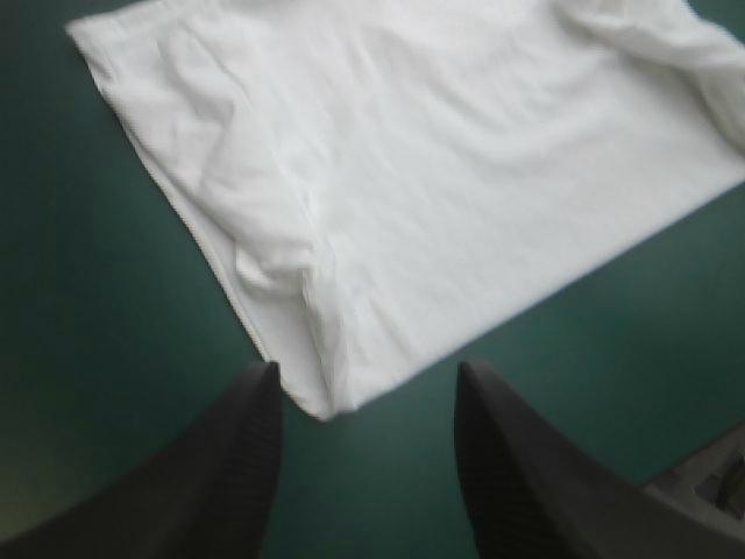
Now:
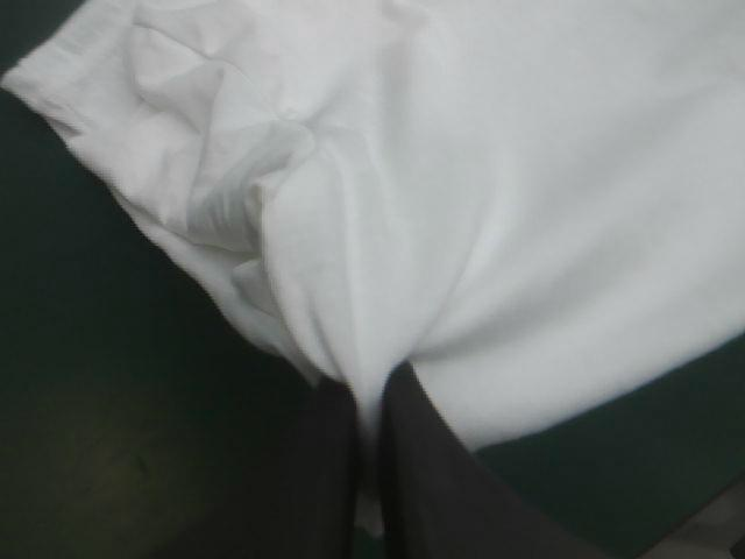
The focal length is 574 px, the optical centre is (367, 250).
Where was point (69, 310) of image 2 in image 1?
[113, 289]
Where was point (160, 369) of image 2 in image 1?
[174, 346]
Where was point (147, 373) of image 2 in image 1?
[164, 347]
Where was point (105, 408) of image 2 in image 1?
[125, 370]
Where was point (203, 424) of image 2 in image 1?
[200, 395]
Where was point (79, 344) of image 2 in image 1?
[116, 316]
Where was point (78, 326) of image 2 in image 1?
[118, 303]
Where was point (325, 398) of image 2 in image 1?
on the gripper
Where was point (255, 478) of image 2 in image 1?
on the gripper
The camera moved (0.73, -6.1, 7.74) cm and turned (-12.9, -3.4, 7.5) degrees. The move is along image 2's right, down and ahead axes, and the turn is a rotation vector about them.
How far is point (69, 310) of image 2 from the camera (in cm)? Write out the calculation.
In image 1: (113, 289)
Lens distortion: small
Corrected for the turn = (113, 289) rotated by (12.9, 3.4, -7.5) degrees = (151, 190)
Parallax in y = 190 - 310 = -120 px
Pixels from centre = 190 - 250 = -60 px
Depth = (focal length * move down - pixels from centre * move ahead) / parallax = (574 * (-6.1) - (-60) * 7.74) / (-120) = (-3501.4 - (-464.4)) / (-120) = -3037 / (-120) = 25.3 cm
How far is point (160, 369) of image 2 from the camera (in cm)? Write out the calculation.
In image 1: (174, 346)
Lens distortion: small
Corrected for the turn = (174, 346) rotated by (12.9, 3.4, -7.5) degrees = (219, 237)
Parallax in y = 237 - 369 = -132 px
Pixels from centre = 237 - 250 = -13 px
Depth = (focal length * move down - pixels from centre * move ahead) / parallax = (574 * (-6.1) - (-13) * 7.74) / (-132) = (-3501.4 - (-100.62)) / (-132) = -3400.78 / (-132) = 25.8 cm
